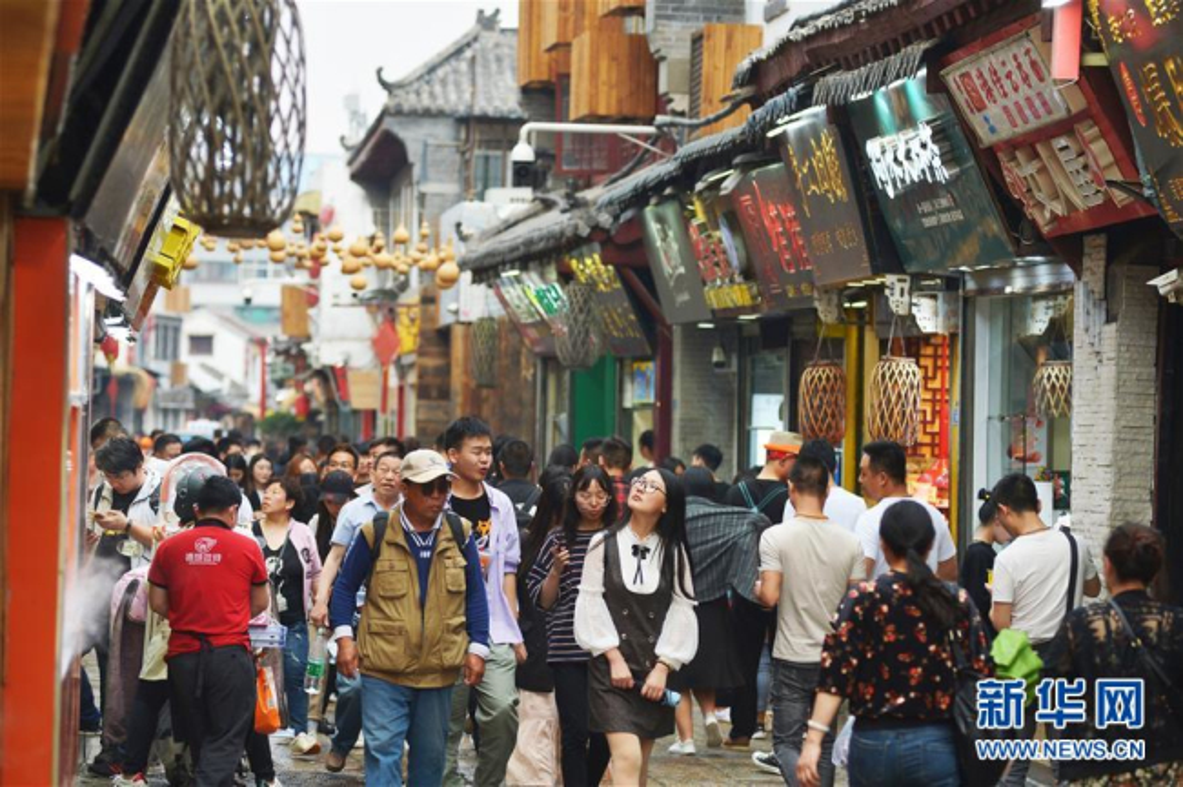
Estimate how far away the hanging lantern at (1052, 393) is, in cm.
1438.3
